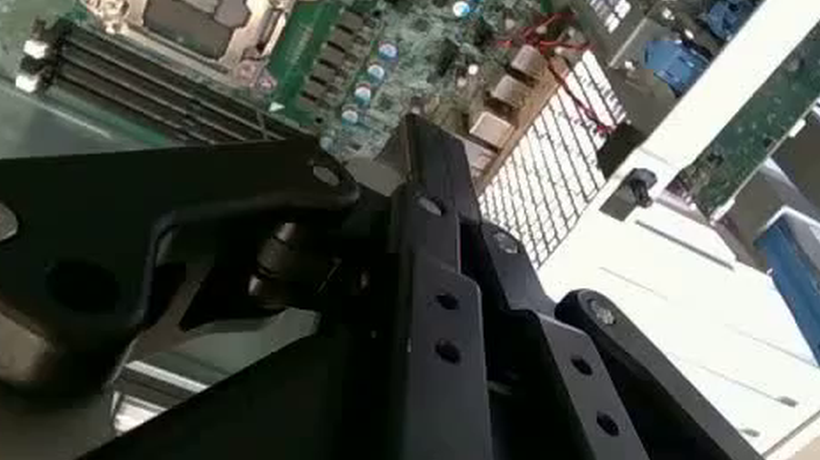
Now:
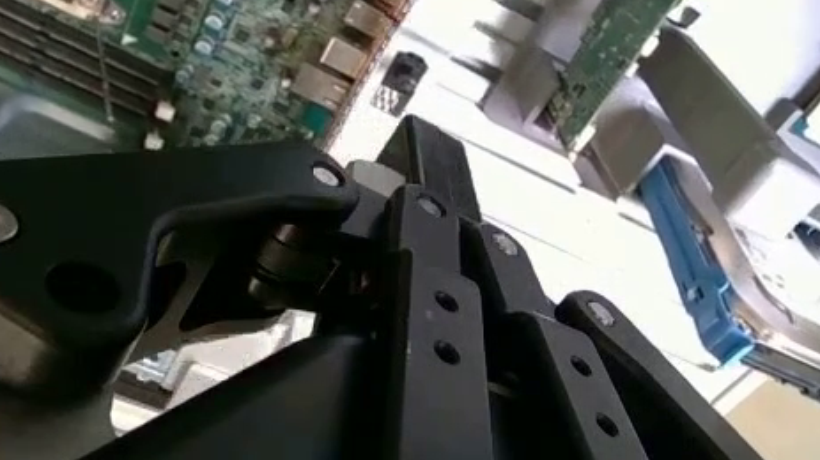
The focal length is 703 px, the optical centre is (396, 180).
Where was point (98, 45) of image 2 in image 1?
[247, 112]
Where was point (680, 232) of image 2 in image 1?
[807, 292]
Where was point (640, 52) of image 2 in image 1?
[787, 133]
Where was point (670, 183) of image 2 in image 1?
[788, 241]
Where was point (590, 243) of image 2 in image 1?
[690, 288]
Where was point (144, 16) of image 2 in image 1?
[294, 86]
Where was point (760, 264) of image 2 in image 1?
out of view
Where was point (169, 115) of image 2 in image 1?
hidden
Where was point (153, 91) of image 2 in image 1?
hidden
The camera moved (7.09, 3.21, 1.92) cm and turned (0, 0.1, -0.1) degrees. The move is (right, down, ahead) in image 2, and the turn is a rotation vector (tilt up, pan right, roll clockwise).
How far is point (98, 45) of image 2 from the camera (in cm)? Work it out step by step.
Match in image 1: (247, 112)
Lens distortion: small
Corrected for the turn = (247, 112) rotated by (0, -0.1, 0.1) degrees = (246, 112)
Disparity in x = 246 − 98 = 148 px
Pixels from centre = 246 − 396 = -150 px
Depth = (focal length × move right − pixels from centre × move ahead) ÷ disparity = (703 × 7.09 − (-150) × 1.92) ÷ 148 = (4984.27 − (-288)) ÷ 148 = 5272.27 ÷ 148 = 35.6 cm
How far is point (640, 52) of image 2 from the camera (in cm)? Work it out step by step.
Match in image 1: (787, 133)
Lens distortion: small
Corrected for the turn = (787, 133) rotated by (0, -0.1, 0.1) degrees = (785, 134)
Disparity in x = 785 − 640 = 145 px
Pixels from centre = 785 − 396 = 389 px
Depth = (focal length × move right − pixels from centre × move ahead) ÷ disparity = (703 × 7.09 − 389 × 1.92) ÷ 145 = (4984.27 − 746.88) ÷ 145 = 4237.39 ÷ 145 = 29.2 cm
